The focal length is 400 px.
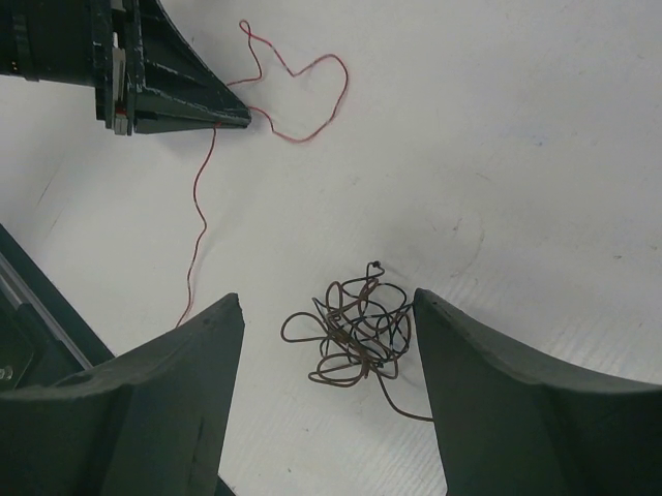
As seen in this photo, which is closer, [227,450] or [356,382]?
[356,382]

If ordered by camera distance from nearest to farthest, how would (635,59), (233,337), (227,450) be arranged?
(233,337) → (635,59) → (227,450)

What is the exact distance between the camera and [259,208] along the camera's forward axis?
0.31 m

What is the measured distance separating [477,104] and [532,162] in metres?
0.05

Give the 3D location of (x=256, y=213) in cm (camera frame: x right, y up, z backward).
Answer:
(-5.8, 3.1, -31.0)

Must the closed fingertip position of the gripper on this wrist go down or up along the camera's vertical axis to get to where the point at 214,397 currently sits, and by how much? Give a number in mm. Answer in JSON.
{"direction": "down", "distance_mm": 23}

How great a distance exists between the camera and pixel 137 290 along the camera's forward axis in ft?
1.13

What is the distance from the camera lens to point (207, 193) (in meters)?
0.33

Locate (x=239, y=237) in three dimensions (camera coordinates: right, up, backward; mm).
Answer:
(-72, 12, -312)

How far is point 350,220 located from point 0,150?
0.46 meters

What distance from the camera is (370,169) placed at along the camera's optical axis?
0.28 meters

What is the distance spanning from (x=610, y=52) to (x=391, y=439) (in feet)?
0.86

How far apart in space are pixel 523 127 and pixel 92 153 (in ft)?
1.28

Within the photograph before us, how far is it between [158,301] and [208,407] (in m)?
0.25

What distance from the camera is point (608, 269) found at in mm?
214

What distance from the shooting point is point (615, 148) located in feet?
0.73

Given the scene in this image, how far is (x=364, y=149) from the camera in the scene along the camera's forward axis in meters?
0.28

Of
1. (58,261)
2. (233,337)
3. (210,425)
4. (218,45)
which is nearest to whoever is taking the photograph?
(210,425)

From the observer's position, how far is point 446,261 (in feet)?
0.81

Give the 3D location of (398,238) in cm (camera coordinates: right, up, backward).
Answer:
(4.3, 1.0, -26.2)

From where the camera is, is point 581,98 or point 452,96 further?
point 452,96

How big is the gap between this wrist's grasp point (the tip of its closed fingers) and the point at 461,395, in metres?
0.06

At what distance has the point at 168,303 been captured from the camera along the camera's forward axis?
328 millimetres

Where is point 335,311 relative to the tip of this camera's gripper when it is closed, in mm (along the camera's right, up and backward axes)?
(4, -21, -119)

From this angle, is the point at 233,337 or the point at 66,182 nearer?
the point at 233,337

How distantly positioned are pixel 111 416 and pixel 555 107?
0.883 feet

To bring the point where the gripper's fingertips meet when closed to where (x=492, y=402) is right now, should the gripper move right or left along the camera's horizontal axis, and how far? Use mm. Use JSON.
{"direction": "right", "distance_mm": 33}
